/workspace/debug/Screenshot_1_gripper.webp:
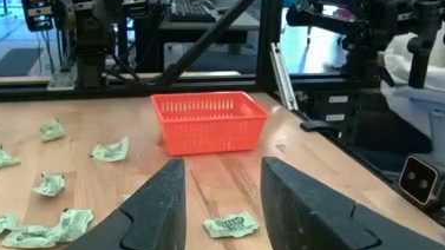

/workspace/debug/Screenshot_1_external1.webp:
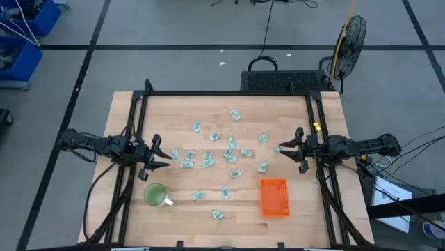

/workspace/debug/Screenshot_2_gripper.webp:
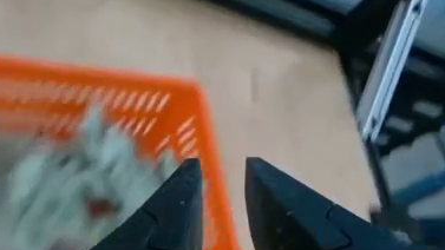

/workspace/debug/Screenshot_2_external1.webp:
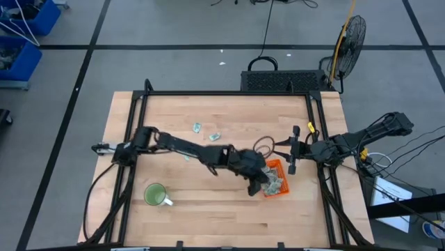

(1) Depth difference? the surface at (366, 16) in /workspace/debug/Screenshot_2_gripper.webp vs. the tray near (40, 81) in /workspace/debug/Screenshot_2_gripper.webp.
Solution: 0.224 meters
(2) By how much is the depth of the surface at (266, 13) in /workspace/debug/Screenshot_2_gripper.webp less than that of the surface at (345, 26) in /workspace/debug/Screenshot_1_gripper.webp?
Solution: 0.445 meters
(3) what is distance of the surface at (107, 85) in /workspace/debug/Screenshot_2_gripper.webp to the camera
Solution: 0.207 meters
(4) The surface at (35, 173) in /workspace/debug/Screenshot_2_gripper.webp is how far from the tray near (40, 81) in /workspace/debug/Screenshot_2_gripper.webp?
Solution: 0.047 meters
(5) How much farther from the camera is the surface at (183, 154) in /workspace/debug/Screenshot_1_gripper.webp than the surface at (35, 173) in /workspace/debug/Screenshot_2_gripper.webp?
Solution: 0.341 meters
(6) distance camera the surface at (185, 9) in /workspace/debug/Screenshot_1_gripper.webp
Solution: 1.394 meters
